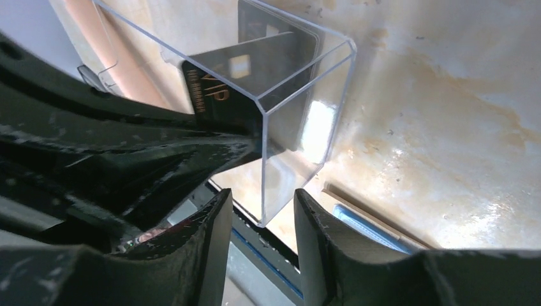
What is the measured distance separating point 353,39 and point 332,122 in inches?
1.98

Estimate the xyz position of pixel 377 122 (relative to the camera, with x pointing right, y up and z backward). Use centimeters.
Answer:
(5.4, 1.6, -13.9)

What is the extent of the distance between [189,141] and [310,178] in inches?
4.16

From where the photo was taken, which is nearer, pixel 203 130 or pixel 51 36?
pixel 203 130

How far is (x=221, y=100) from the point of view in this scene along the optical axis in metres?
0.138

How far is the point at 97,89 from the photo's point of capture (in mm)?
125

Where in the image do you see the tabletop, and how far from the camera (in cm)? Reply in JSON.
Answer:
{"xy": [434, 95], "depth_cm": 11.2}

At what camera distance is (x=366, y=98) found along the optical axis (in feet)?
0.445

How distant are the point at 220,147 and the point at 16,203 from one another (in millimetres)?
85

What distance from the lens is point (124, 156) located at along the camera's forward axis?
124 mm

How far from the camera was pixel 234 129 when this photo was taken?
0.156 metres

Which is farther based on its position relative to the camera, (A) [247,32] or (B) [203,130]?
(A) [247,32]

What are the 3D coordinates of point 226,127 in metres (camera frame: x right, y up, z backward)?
(-0.025, 0.015, -0.152)

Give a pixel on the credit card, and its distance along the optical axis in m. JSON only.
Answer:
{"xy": [214, 102], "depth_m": 0.137}

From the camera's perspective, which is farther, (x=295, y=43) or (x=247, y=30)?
(x=247, y=30)

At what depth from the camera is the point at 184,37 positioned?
0.222 m

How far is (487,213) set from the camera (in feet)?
0.409

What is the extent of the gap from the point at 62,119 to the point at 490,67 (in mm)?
153

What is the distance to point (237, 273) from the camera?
2.023 ft
